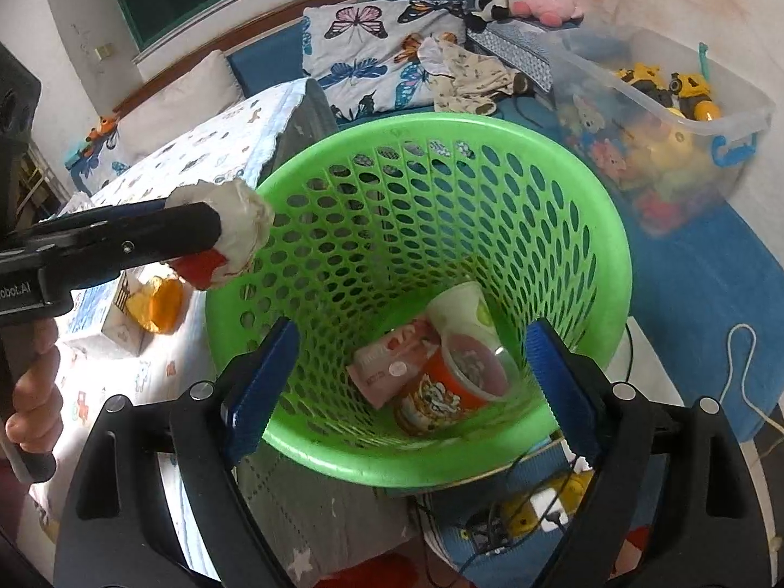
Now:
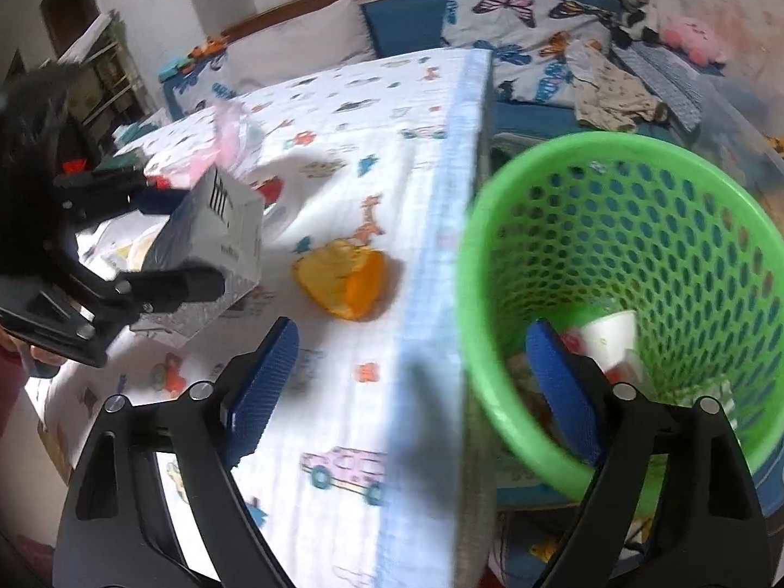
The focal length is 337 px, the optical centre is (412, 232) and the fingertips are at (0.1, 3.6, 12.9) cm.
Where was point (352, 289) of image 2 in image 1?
[152, 310]
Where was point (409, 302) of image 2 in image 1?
[194, 312]
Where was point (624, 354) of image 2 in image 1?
[467, 327]
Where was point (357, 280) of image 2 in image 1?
[154, 302]
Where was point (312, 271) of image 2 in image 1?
[134, 303]
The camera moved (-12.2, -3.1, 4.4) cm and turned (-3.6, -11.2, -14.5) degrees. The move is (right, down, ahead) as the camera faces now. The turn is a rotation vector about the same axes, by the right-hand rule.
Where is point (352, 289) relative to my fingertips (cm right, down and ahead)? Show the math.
In image 1: (152, 310)
Lens distortion: too large to triangulate
Depth ~ 17.8 cm
Right of the camera = (x - centre x) * depth / focal length = (352 - 412) * 17.8 / 337 = -3.2 cm
Down from the camera = (y - centre y) * depth / focal length = (289 - 232) * 17.8 / 337 = 3.0 cm
From the fingertips = (right, down, depth) - fingertips = (-3.2, 3.0, 17.8) - (0.1, 3.6, 12.9) = (-3.3, -0.6, 4.9) cm
Between the fingers? no
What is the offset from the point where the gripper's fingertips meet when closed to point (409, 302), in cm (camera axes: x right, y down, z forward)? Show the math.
In image 1: (194, 312)
Lens distortion: too large to triangulate
Depth ~ 19.0 cm
Right of the camera = (x - centre x) * depth / focal length = (409 - 412) * 19.0 / 337 = -0.2 cm
Down from the camera = (y - centre y) * depth / focal length = (302 - 232) * 19.0 / 337 = 3.9 cm
From the fingertips = (right, down, depth) - fingertips = (-0.2, 3.9, 19.0) - (0.1, 3.6, 12.9) = (-0.3, 0.3, 6.1) cm
Between the fingers? no
